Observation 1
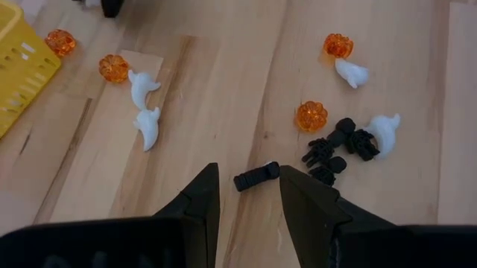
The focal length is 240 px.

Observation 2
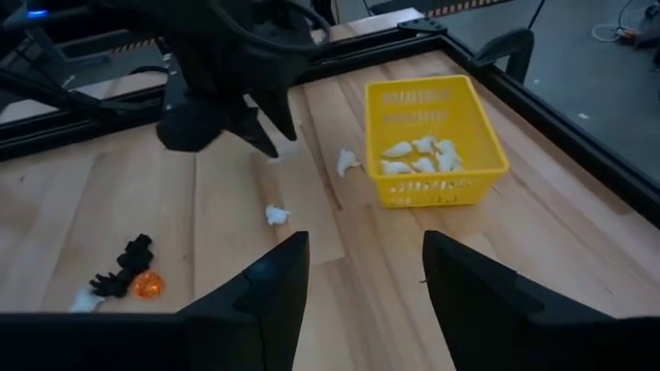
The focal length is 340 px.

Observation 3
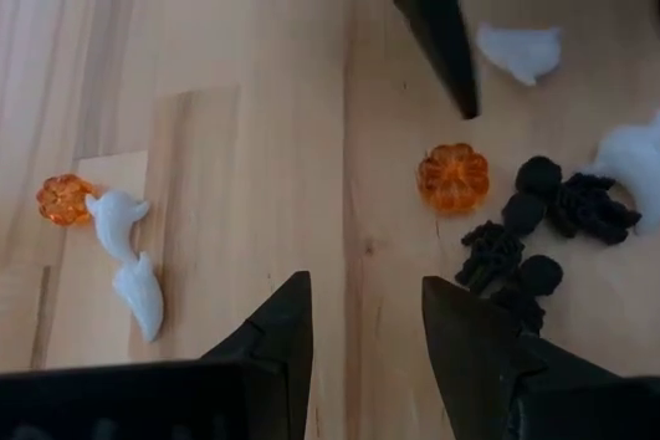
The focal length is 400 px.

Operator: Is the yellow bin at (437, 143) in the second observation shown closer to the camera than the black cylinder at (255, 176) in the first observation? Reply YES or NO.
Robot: NO
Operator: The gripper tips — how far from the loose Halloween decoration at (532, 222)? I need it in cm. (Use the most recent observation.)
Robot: Approx. 4.9 centimeters
